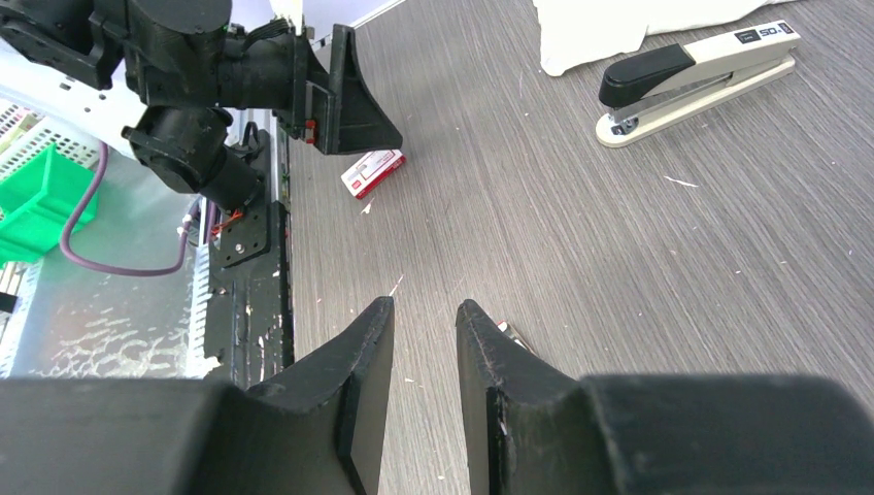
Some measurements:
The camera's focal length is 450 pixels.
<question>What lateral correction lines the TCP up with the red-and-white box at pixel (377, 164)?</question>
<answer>left 54 millimeters</answer>
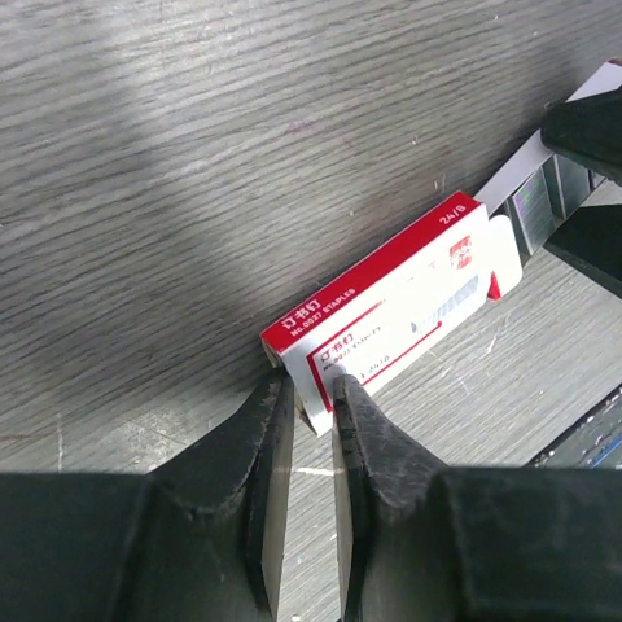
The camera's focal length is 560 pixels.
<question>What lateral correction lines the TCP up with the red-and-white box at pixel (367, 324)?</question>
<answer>right 15 millimeters</answer>
